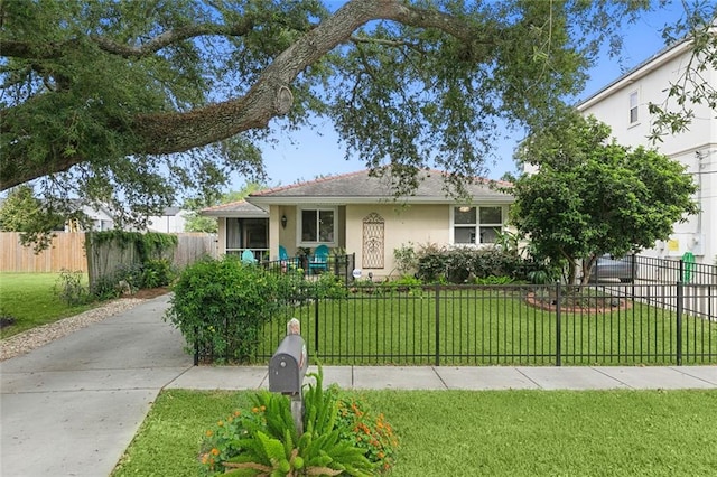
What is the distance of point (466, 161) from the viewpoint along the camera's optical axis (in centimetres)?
977

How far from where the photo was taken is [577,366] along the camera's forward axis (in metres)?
6.68

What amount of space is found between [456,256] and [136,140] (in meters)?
10.9

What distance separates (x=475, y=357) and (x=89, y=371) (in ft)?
17.7

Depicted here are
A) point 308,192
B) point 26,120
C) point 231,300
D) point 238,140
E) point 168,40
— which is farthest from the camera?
point 308,192

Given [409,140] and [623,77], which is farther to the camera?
[623,77]

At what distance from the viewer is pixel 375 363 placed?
6770mm

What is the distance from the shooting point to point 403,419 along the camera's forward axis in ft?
15.1

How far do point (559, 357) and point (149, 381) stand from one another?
558 cm

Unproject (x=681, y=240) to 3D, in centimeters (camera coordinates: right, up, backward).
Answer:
(1129, -6, -1622)

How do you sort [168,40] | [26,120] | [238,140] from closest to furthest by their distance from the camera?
[26,120], [168,40], [238,140]

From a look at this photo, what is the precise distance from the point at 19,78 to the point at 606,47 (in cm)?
978

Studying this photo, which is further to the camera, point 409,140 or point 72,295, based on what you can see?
point 72,295

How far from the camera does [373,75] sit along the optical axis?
384 inches

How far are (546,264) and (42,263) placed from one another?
23923 millimetres

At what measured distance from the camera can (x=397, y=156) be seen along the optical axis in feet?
33.3

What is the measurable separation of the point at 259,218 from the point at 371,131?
35.8 feet

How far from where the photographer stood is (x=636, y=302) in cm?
1208

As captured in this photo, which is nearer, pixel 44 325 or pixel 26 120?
pixel 26 120

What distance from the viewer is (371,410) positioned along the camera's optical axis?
4.62m

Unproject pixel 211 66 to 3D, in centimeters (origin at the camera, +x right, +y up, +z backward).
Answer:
(-317, 370, -998)

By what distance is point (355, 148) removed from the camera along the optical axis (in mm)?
10438

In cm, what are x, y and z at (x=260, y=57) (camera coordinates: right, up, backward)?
(-205, 378, -970)
